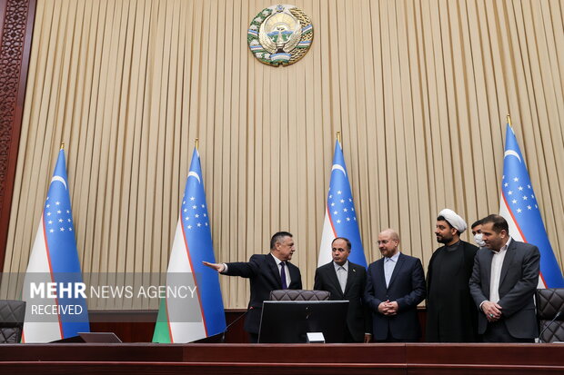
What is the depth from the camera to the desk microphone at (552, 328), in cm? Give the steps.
Edges: (559, 311), (559, 342)
Real size parallel to the image plane ≈ 16.3 cm
Size in the image = 342 - 311 = 31 px
Focal length ≈ 530 px
Depth = focal length × real size / size in the image = 530 × 16.3 / 31 = 278.7 cm
